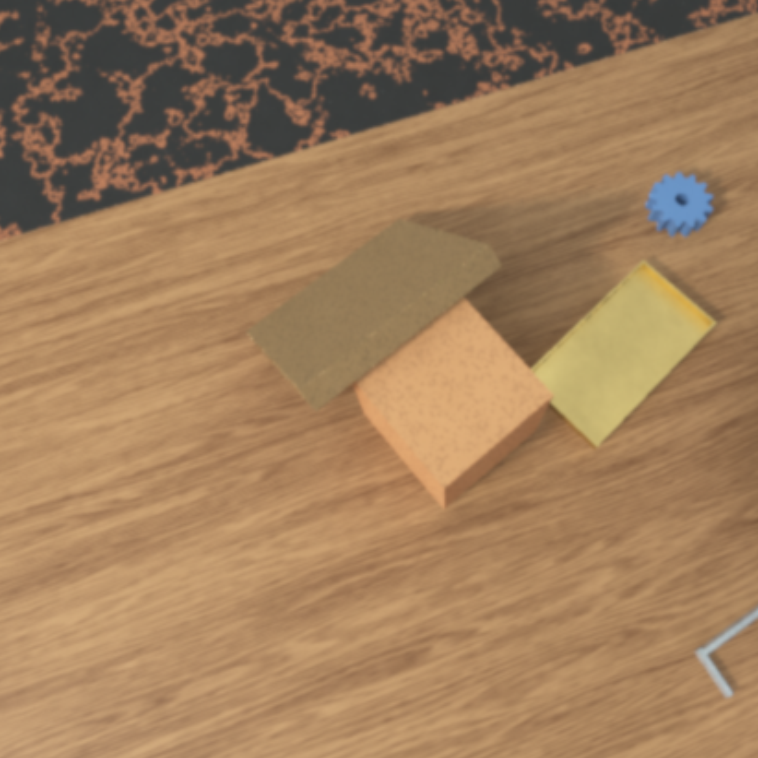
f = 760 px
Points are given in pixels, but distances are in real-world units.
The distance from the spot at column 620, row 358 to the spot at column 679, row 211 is 12.2 centimetres.
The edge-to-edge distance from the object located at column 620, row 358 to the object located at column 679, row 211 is 3.4 centimetres.
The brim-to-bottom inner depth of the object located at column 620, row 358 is 0.8 centimetres.
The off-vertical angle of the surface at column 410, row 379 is 90 deg.
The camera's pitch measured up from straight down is 17 deg.
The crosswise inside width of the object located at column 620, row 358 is 6.6 centimetres.
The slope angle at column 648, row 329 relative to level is 0 deg.
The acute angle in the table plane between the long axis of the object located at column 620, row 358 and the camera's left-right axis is 43 deg.
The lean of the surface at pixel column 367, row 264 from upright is 43 deg.
